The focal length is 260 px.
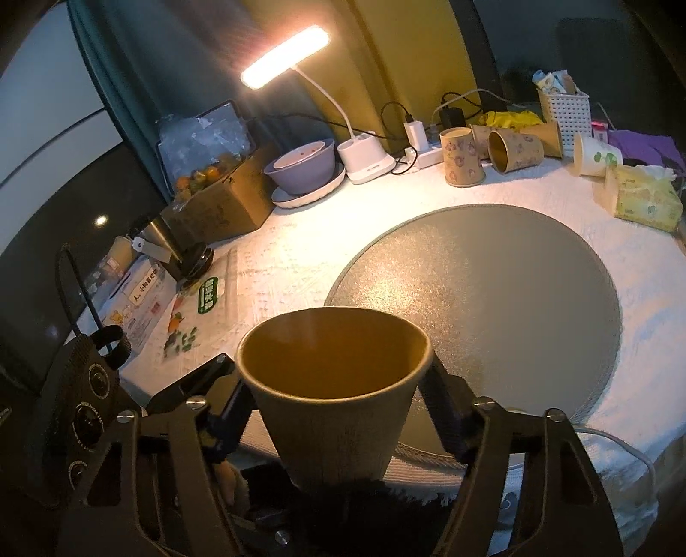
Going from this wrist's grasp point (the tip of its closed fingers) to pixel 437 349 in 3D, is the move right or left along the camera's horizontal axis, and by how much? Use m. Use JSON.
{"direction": "right", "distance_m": 0.081}

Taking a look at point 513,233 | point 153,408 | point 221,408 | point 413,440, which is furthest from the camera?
point 513,233

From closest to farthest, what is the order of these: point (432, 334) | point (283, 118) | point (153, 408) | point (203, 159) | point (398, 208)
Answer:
point (153, 408) → point (432, 334) → point (398, 208) → point (203, 159) → point (283, 118)

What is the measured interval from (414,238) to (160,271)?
1.569 ft

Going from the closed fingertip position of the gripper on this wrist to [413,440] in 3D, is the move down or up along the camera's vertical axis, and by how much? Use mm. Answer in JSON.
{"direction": "down", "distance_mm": 80}

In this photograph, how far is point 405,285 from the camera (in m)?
0.272

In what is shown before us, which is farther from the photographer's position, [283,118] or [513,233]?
[283,118]

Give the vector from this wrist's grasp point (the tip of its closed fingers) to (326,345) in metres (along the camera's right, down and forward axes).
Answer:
(-0.007, -0.004, 0.000)

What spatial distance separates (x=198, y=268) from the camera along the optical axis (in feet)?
1.553

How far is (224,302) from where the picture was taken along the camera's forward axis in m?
0.388

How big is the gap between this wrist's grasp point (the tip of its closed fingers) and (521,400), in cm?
14.1

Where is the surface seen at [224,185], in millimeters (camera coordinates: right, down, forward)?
(-222, -182, 453)

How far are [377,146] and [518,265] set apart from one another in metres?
0.402

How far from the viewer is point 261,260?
43.1cm

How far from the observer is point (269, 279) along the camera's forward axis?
0.385 metres

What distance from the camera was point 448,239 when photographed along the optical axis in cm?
29.3

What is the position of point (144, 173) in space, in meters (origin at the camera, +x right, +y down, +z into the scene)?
(-0.513, -0.282, 0.515)

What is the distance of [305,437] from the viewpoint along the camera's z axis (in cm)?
7.7

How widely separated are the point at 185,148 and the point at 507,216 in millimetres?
657

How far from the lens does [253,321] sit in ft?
1.091

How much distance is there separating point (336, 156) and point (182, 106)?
1.512ft

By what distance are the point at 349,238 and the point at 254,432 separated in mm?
285

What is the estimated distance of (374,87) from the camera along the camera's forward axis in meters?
0.430

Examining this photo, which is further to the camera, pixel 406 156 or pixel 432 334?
pixel 406 156

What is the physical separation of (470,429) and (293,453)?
66 millimetres

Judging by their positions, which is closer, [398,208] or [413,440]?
[413,440]

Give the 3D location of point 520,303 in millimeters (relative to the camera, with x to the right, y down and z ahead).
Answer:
(162, 21, 196)
